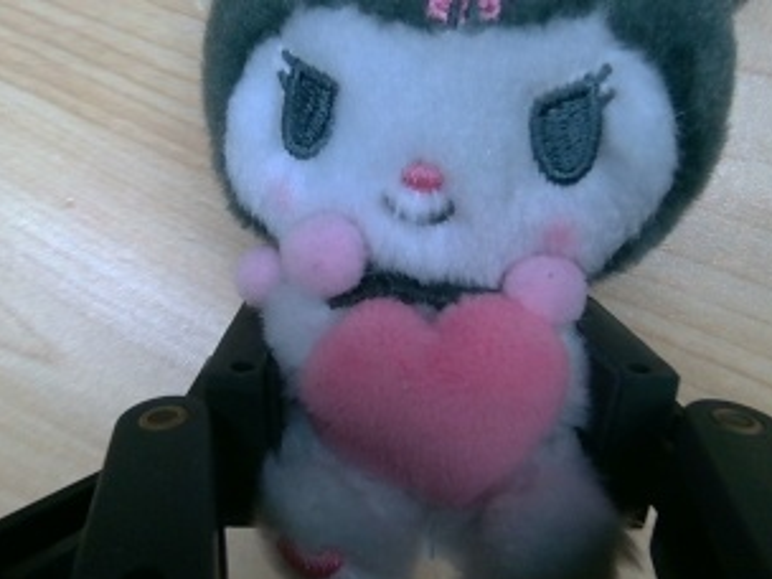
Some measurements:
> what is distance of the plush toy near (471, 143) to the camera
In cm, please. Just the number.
7.1
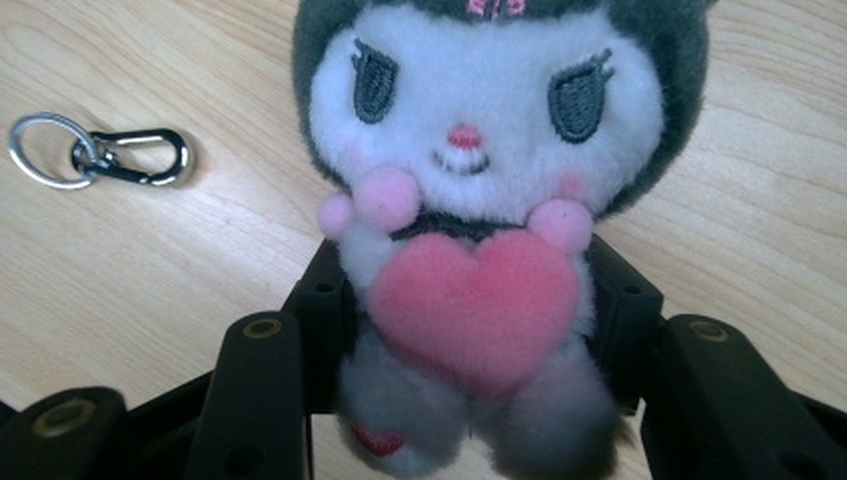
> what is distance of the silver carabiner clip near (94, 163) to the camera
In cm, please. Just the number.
16.6
